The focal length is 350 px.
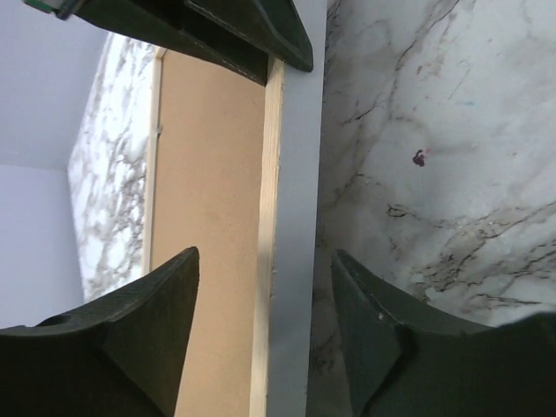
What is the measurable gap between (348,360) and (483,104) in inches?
5.78

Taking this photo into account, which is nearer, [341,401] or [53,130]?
[341,401]

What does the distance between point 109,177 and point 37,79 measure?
282mm

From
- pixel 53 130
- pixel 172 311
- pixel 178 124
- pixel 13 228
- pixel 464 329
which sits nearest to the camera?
pixel 464 329

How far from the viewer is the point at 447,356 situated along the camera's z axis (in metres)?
0.05

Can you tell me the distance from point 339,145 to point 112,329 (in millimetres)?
200

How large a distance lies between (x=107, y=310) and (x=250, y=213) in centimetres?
11.4

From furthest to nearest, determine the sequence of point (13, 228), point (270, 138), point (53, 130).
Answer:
point (53, 130)
point (13, 228)
point (270, 138)

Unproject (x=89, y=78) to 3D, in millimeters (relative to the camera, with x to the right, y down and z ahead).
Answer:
(-391, -269, 717)

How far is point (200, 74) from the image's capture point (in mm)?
296

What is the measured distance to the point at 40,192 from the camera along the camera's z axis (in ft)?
2.66

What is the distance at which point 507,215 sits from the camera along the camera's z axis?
0.17 meters

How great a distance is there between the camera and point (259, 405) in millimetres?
142

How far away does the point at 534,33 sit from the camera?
0.530ft

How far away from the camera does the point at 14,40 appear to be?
0.61 m

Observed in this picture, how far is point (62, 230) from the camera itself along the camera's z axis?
780mm

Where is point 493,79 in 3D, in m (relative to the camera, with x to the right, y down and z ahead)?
(0.109, -0.065, 0.173)

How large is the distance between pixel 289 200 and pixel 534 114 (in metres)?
0.12

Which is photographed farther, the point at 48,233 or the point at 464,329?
the point at 48,233

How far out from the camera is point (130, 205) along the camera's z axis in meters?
0.52

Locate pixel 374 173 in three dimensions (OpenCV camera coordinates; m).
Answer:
(0.062, -0.022, 0.220)

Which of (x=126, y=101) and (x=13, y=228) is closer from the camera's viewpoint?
(x=126, y=101)

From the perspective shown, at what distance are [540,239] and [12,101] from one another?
87.9 centimetres
